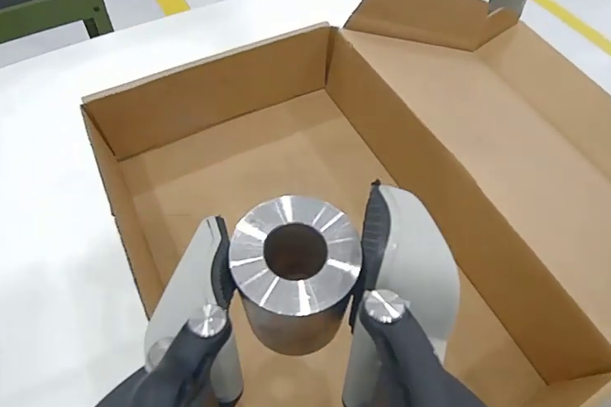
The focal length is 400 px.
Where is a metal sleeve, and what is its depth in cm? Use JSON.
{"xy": [255, 280], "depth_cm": 10.8}
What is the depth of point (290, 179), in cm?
33.1
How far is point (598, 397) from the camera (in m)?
0.186
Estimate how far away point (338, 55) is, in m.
0.346
